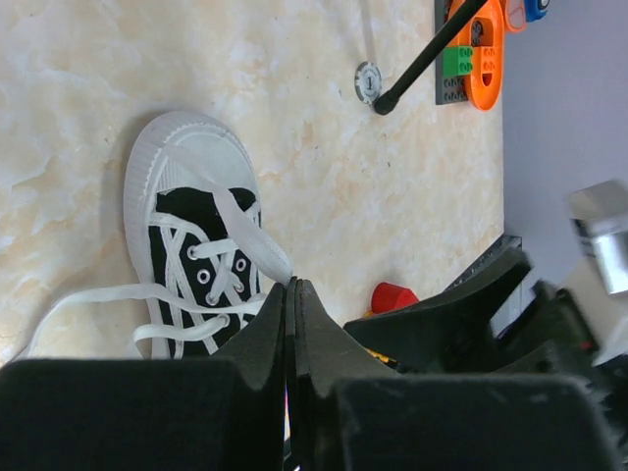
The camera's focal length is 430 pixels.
Please tell me whether the shoe near 189,212 or the point at 468,195 is farther from the camera.
The point at 468,195.
Checking: how far is the point at 606,351 from my camera right now in cm?
About 18.3 centimeters.
How far away does the point at 506,272 sit from the point where this was shot in cm?
About 24.4 centimeters.
Tell me how far into the scene the point at 172,262 sits, measured from the camera. Use cm.
About 24.6 centimeters.
What's nearer the camera in this picture, the point at 613,394 or the point at 442,235?
The point at 613,394.
The point at 227,301 — depth in cm?
About 26.1 centimeters.
What's the 3D distance the point at 172,262 to the point at 468,195 in cm?
About 50.1 centimeters.
